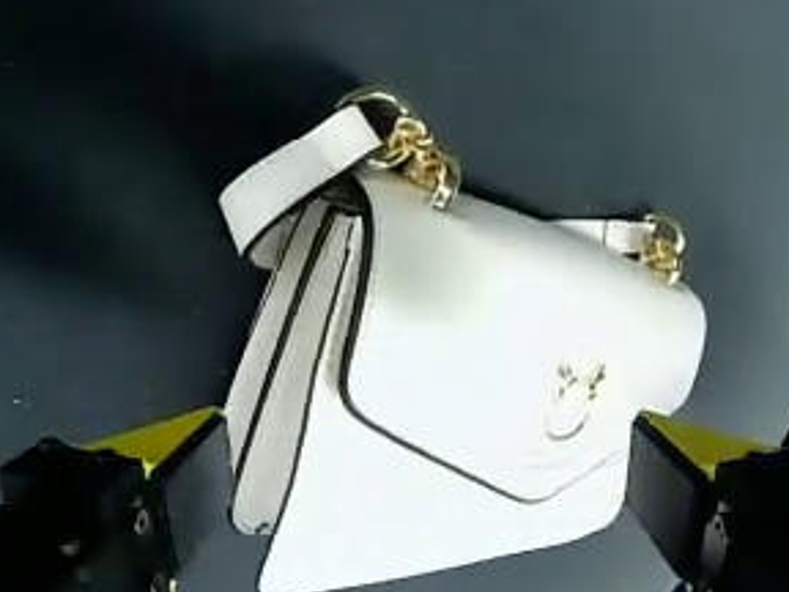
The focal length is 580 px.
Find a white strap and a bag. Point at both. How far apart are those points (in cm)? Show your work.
White strap: at (256, 201), depth: about 15.8 cm
Bag: at (458, 357), depth: about 17.2 cm
Gap in the image plane: about 7.4 cm
Depth gap = 17.2 - 15.8 = 1.4 cm
Total distance = sqrt(gap in the image plane^2 + depth gap^2) = sqrt(7.4^2 + 1.4^2) = 7.5 cm
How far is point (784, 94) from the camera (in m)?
0.343
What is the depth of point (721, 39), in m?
0.287
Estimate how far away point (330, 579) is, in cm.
17.1
